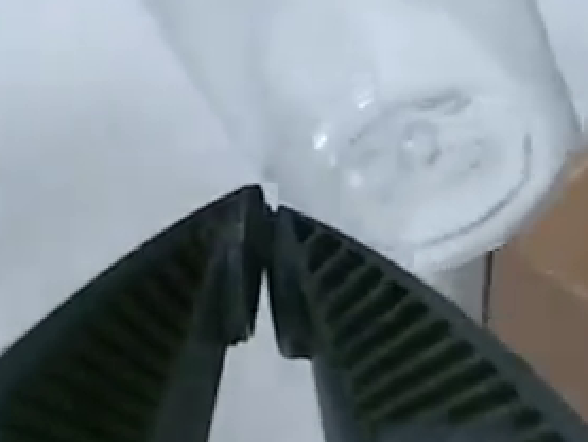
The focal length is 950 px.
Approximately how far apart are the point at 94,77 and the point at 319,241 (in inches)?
10.56

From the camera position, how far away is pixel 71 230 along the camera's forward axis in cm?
30.9

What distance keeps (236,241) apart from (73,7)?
0.323 metres

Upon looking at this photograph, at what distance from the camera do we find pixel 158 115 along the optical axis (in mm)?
355

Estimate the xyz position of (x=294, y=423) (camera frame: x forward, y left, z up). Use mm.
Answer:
(250, 0, -51)

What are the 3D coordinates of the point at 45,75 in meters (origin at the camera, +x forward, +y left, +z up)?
(0.381, 0.099, 0.058)

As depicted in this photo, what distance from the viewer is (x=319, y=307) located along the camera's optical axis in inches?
4.53

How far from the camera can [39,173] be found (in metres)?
0.333

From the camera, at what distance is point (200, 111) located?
0.356 m

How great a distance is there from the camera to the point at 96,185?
1.069 feet

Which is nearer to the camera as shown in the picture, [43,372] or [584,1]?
[43,372]

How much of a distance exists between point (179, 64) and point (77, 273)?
118 mm

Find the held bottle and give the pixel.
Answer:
(398,83)

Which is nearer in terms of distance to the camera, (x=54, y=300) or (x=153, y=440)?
(x=153, y=440)

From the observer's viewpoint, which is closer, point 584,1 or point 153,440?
point 153,440

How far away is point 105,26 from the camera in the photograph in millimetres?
409

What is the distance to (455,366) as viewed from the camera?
10.3cm

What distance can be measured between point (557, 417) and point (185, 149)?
256 millimetres
